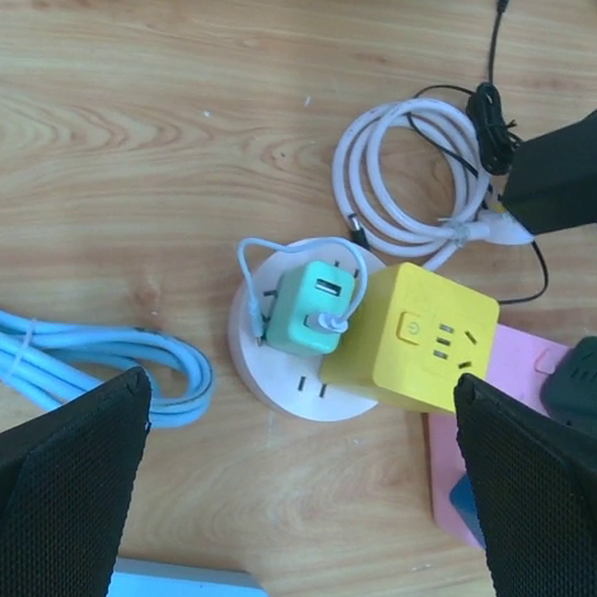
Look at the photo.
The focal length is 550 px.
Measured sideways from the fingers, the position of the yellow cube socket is 5 centimeters right.
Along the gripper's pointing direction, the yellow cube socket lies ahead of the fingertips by 7 centimeters.
